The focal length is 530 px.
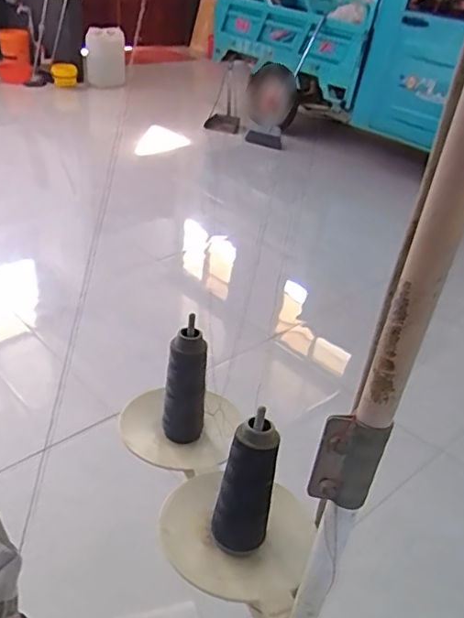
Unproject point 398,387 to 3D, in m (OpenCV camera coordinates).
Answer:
(0.070, 0.037, 0.229)

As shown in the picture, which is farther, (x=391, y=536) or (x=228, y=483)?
(x=391, y=536)

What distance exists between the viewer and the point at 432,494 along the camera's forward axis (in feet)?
5.40

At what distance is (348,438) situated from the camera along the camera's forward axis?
0.24 m

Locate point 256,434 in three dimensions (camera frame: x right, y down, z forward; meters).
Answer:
(0.016, 0.090, 0.353)

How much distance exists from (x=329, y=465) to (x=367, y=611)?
1.48 meters

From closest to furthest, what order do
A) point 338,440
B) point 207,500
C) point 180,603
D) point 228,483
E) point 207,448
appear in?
point 338,440
point 228,483
point 207,500
point 207,448
point 180,603

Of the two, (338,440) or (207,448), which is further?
(207,448)

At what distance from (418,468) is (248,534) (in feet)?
5.24

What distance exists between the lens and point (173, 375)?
47.1 centimetres

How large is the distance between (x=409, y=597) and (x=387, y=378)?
1.52m

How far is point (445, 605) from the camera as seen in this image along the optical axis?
1.40 metres

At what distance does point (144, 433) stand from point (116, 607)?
101.8cm

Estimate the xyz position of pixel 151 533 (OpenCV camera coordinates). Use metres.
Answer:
(-0.232, 0.664, 1.427)

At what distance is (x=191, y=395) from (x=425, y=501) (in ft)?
4.63

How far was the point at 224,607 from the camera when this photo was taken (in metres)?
1.28

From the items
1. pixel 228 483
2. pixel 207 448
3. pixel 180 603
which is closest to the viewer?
pixel 228 483

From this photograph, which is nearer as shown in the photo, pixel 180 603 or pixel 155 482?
pixel 180 603

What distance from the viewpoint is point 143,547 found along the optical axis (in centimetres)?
139.7

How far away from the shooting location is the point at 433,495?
1644mm

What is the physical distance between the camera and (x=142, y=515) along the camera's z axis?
148.3 centimetres

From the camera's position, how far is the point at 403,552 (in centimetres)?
151.6

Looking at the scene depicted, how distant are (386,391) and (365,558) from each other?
5.062ft
